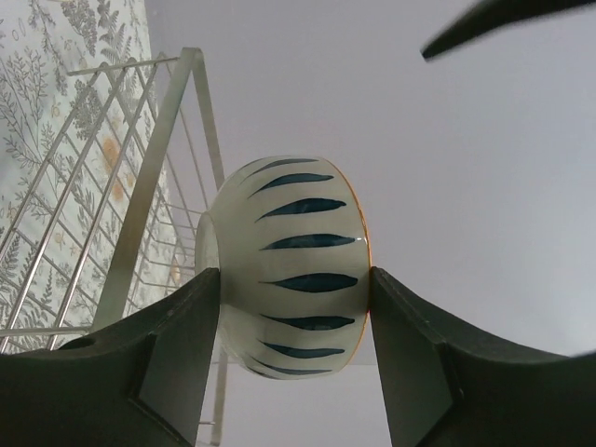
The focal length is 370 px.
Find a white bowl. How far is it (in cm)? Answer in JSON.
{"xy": [282, 230], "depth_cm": 13.8}
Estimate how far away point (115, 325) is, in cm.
8.5
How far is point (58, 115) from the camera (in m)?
0.31
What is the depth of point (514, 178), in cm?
66.3
